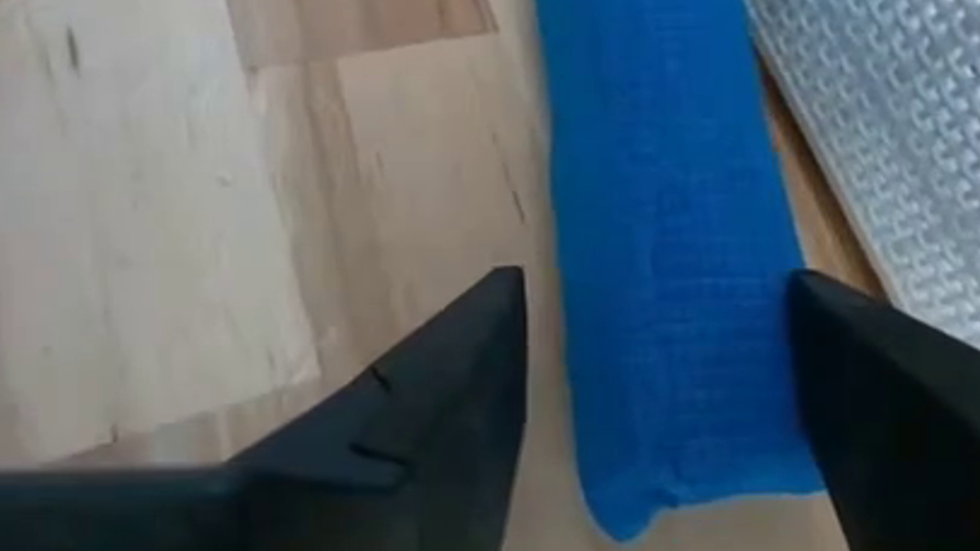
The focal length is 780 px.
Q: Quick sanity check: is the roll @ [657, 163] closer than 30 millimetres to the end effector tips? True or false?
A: True
